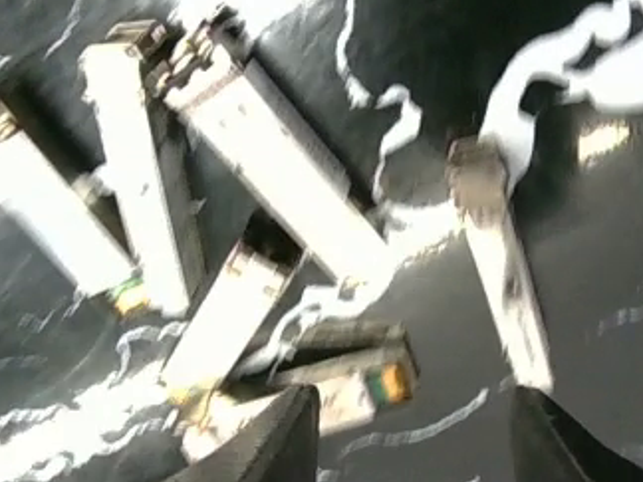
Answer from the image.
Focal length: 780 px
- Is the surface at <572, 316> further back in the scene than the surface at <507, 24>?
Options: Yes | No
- Yes
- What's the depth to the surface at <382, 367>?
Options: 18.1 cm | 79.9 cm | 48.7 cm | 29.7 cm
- 18.1 cm
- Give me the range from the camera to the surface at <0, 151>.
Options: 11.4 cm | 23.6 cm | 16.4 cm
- 16.4 cm
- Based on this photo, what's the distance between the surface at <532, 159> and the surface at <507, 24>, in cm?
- 2.8 cm.
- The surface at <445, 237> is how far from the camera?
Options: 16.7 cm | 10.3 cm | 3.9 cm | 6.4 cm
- 16.7 cm
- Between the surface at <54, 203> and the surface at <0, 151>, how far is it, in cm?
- 1.5 cm.
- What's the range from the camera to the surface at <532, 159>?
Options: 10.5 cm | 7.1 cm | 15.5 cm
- 15.5 cm
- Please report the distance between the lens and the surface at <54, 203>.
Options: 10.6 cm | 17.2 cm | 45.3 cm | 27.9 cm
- 17.2 cm
